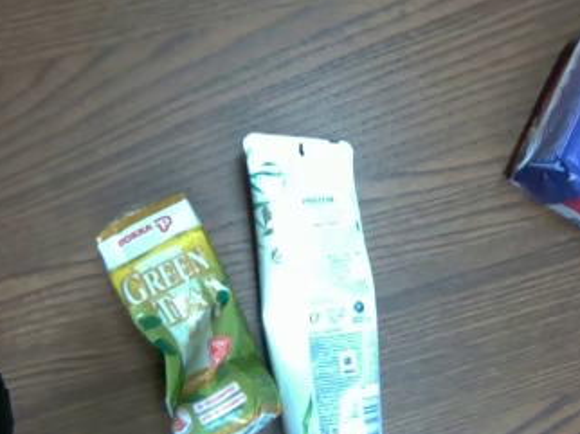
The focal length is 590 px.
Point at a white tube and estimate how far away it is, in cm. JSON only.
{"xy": [317, 296], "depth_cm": 31.8}
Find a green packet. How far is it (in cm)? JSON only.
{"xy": [166, 274], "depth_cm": 30.0}
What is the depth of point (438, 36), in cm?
38.7
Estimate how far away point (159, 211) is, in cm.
30.6
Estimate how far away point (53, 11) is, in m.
0.357
